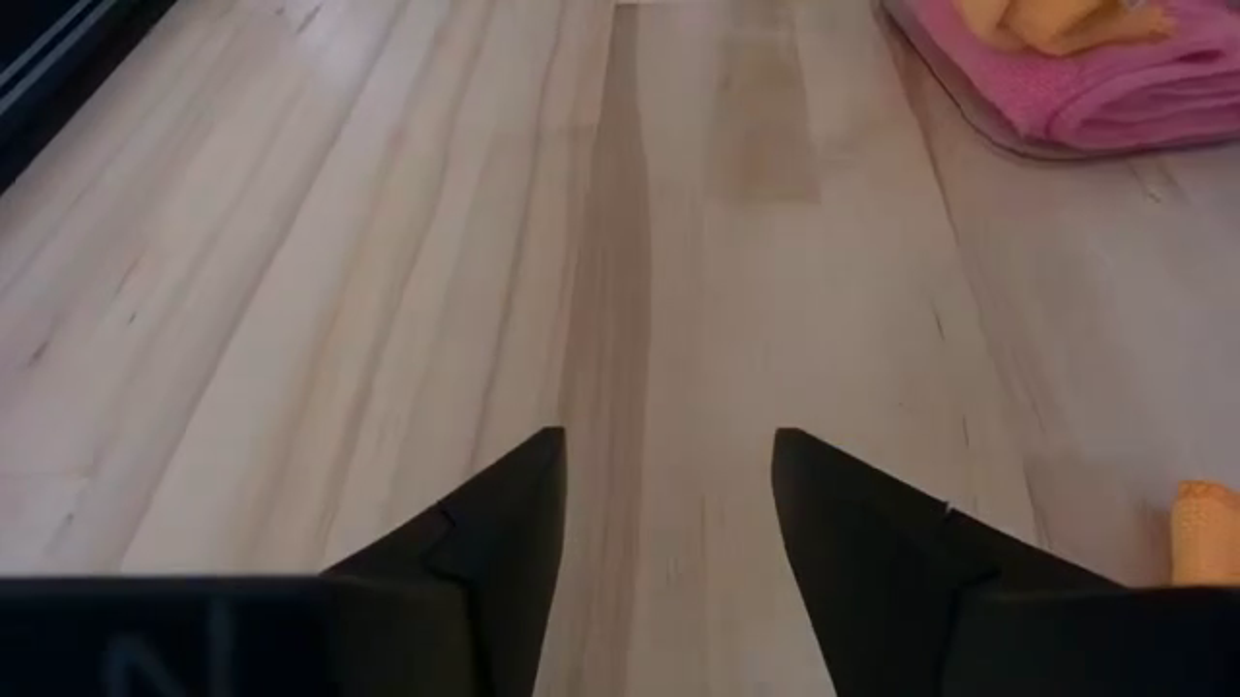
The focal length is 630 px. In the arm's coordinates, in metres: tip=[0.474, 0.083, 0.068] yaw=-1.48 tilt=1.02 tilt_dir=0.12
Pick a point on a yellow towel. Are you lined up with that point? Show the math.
Yellow towel: pixel (1208, 502)
Going straight down, the gripper lands at: (680, 592)
Gap right in the image ~ 0.134 m
Gap up in the image ~ 0.015 m
Image right, in the arm's axes = (cos(yaw), sin(yaw)) = (cos(-1.48), sin(-1.48)) = (0.091, -0.996)
Image up, in the arm's axes = (-sin(yaw), cos(yaw)) = (0.996, 0.091)
Move = gap right * image right + gap up * image up = 0.134 * (0.091, -0.996) + 0.015 * (0.996, 0.091) = (0.027, -0.132) m
Goal = tip + move = (0.474, 0.083) + (0.027, -0.132) = (0.501, -0.049) m
Length of the move = sqrt(0.027**2 + (-0.132)**2) = 0.135 m
Lined up (within 0.02 m)? 0.135 >= 0.02, so no
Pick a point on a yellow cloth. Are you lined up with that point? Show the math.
Yellow cloth: pixel (1060, 28)
Going straight down, the gripper lands at: (680, 592)
Gap right in the image ~ 0.148 m
Gap up in the image ~ 0.181 m
Image right, in the arm's axes = (cos(yaw), sin(yaw)) = (cos(-1.48), sin(-1.48)) = (0.091, -0.996)
Image up, in the arm's axes = (-sin(yaw), cos(yaw)) = (0.996, 0.091)
Move = gap right * image right + gap up * image up = 0.148 * (0.091, -0.996) + 0.181 * (0.996, 0.091) = (0.194, -0.131) m
Goal = tip + move = (0.474, 0.083) + (0.194, -0.131) = (0.668, -0.048) m
Length of the move = sqrt(0.194**2 + (-0.131)**2) = 0.234 m
Lined up (within 0.02 m)? 0.234 >= 0.02, so no
